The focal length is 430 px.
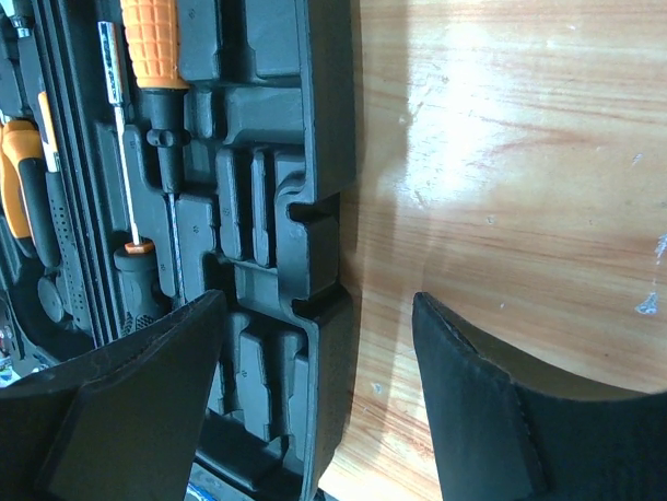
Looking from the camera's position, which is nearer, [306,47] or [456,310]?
[306,47]

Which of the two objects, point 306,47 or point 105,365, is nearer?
point 105,365

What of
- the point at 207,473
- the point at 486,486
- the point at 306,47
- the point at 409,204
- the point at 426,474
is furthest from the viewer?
the point at 207,473

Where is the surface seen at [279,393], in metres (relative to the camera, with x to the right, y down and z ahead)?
(-0.023, 0.061, 0.183)

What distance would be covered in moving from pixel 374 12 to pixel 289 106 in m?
0.042

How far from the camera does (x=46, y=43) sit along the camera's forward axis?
193 mm

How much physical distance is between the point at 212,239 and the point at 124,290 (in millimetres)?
76

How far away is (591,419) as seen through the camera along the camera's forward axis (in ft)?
0.153

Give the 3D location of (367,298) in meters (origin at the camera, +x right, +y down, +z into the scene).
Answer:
(0.014, 0.019, 0.169)

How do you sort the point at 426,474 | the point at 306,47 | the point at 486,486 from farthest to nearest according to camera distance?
the point at 426,474, the point at 306,47, the point at 486,486

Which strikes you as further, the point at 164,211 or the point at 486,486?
the point at 164,211

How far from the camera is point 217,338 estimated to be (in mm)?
141

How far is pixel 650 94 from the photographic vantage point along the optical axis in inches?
4.04

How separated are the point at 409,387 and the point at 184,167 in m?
0.130

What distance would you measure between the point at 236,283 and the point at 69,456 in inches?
5.31

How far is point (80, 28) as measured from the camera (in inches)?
7.43

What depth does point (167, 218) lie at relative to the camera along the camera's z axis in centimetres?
18.8

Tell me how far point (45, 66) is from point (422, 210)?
0.190m

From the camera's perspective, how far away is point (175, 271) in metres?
0.197

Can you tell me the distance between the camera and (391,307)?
0.537 ft

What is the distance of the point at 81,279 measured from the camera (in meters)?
0.251

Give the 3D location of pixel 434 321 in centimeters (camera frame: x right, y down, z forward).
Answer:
(2.8, 1.9, 11.7)

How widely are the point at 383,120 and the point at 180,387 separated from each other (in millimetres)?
103
